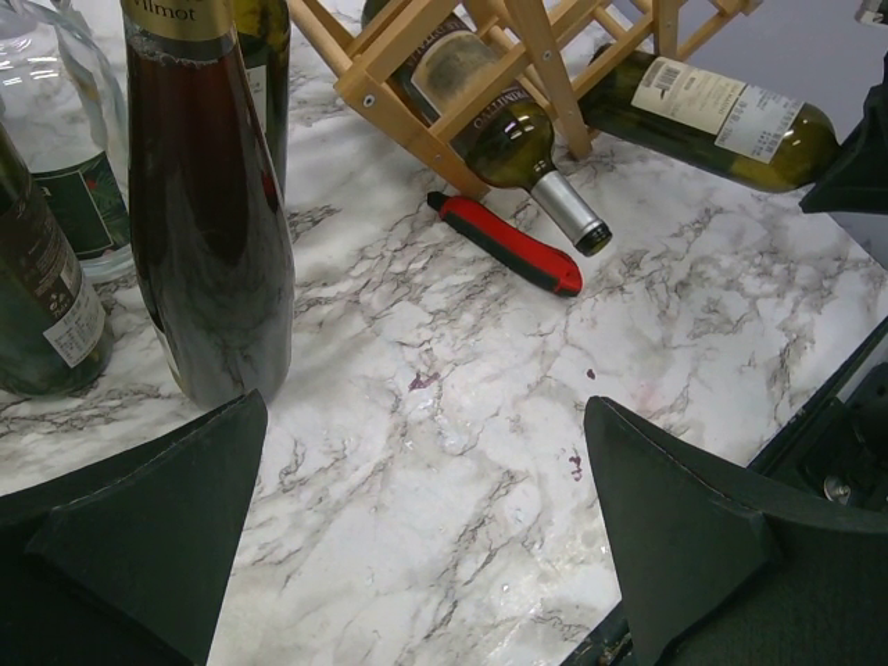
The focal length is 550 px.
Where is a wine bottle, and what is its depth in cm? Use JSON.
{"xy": [211, 239], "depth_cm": 21.9}
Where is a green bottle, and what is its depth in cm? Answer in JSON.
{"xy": [507, 142], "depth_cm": 42.0}
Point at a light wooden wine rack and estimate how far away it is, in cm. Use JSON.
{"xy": [362, 61], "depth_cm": 30.4}
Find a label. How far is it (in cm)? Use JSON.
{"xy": [204, 24], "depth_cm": 15.5}
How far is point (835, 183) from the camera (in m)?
0.428
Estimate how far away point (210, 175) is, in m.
0.196
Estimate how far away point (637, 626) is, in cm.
11.1
